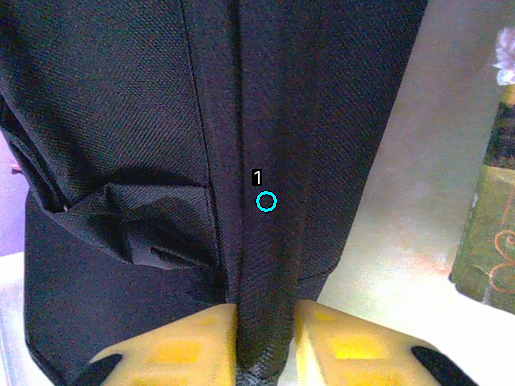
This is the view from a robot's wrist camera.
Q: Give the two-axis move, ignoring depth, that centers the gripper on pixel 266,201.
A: right: 0.0 cm, up: 3.6 cm
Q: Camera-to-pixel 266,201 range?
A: 8.2 cm
